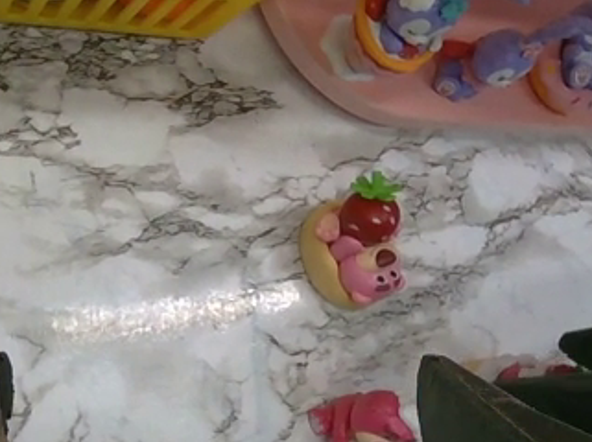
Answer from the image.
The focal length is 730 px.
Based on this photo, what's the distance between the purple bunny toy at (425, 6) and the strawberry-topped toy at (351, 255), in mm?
I'd say 127 millimetres.

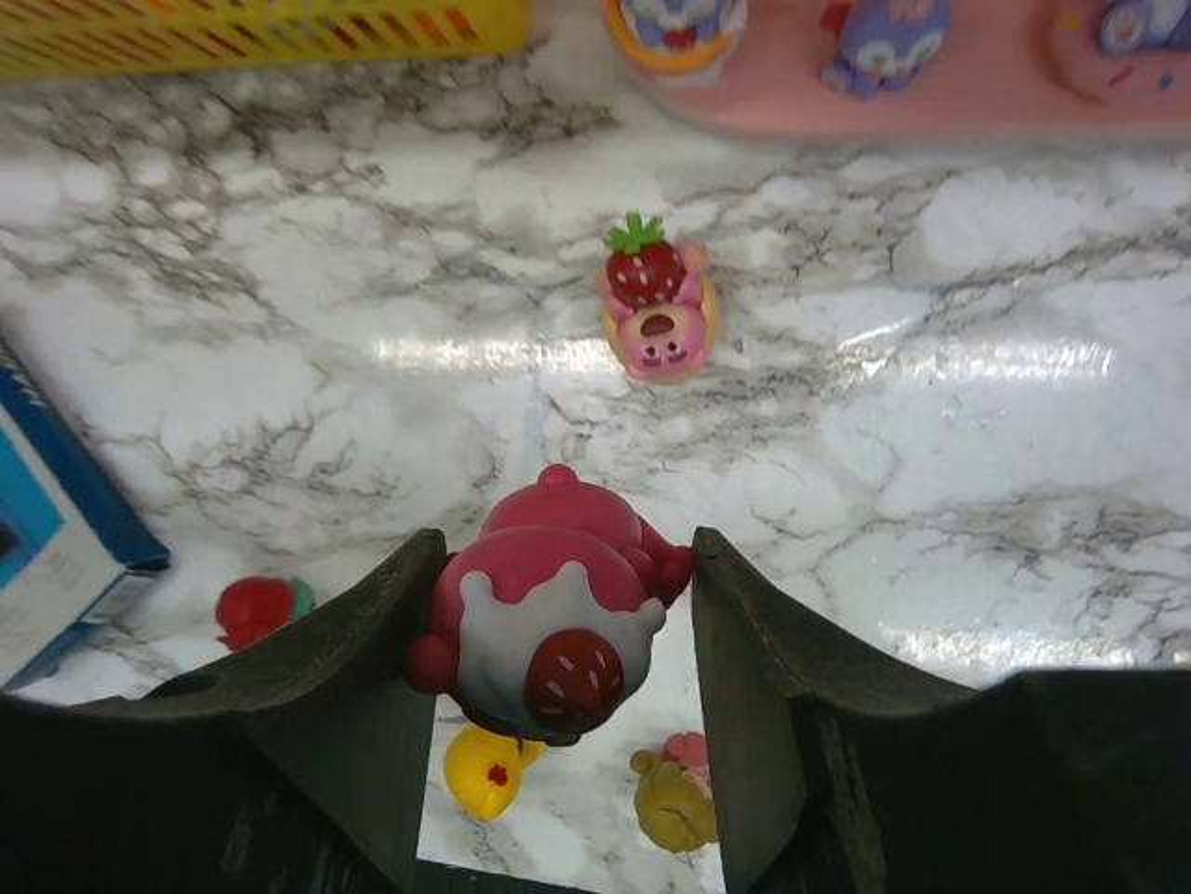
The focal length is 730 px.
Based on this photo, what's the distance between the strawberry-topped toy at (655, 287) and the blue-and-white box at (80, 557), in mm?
I'd say 328 millimetres.

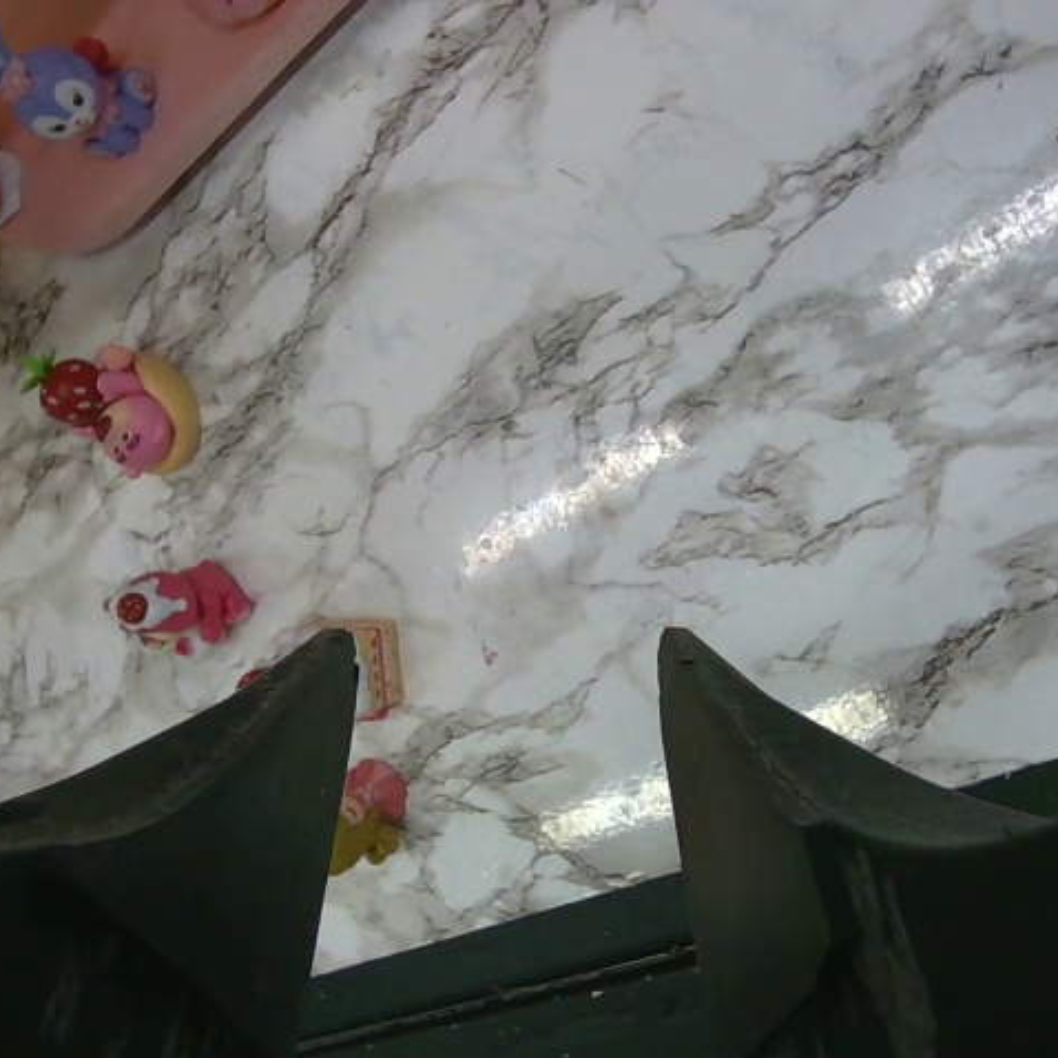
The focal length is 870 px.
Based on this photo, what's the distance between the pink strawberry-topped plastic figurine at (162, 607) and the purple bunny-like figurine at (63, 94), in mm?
I'd say 209 millimetres.

